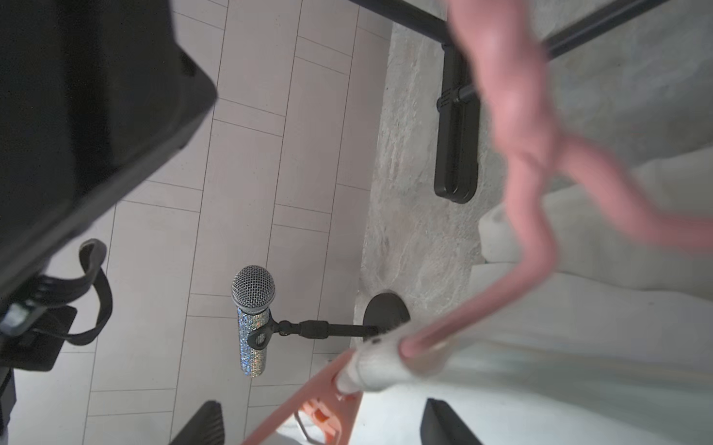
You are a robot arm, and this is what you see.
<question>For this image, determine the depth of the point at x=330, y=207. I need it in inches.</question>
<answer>27.0</answer>
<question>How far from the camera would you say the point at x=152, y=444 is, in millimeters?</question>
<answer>536</answer>
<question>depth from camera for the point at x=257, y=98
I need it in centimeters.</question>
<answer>60.6</answer>
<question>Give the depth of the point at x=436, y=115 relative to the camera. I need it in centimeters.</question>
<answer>50.1</answer>
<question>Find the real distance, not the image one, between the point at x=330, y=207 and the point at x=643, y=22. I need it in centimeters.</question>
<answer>50.1</answer>
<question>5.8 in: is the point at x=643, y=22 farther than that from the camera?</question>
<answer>yes</answer>
